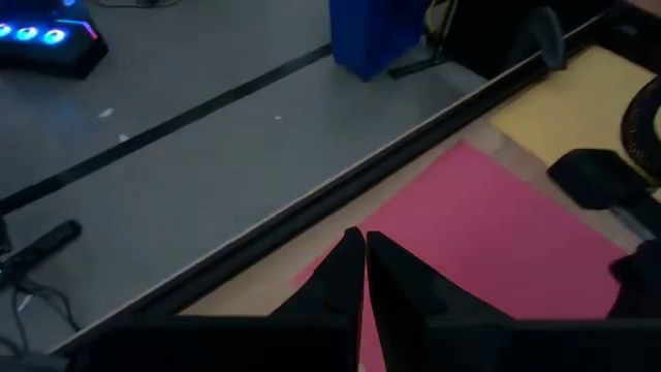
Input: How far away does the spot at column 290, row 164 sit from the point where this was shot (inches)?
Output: Roughly 49.8 inches from the viewpoint.
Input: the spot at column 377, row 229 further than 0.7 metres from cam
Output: no
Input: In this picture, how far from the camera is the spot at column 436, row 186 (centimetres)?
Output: Looks like 33.1 centimetres.
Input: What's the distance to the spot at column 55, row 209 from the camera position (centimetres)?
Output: Roughly 113.5 centimetres.
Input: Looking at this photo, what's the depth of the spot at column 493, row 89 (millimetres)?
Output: Approximately 384 millimetres.
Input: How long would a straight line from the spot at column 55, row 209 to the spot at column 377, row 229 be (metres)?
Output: Around 1.296 metres.
